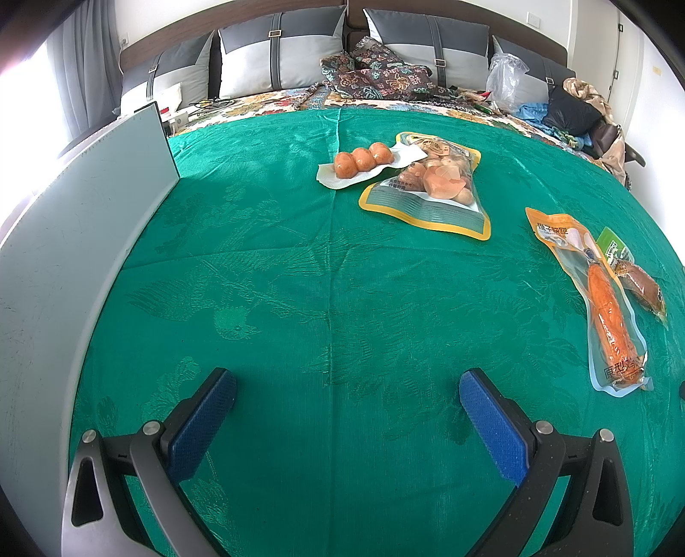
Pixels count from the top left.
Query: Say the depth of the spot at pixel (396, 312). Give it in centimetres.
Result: Approximately 13.4 centimetres.
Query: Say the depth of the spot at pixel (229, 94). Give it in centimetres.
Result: Approximately 81.2 centimetres.
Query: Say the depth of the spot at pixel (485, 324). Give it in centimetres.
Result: Approximately 12.8 centimetres.
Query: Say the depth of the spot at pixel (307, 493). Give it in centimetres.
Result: Approximately 8.3 centimetres.
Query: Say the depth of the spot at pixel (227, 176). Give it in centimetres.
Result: Approximately 22.6 centimetres.
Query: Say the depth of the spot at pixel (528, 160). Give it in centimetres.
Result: Approximately 27.6 centimetres.
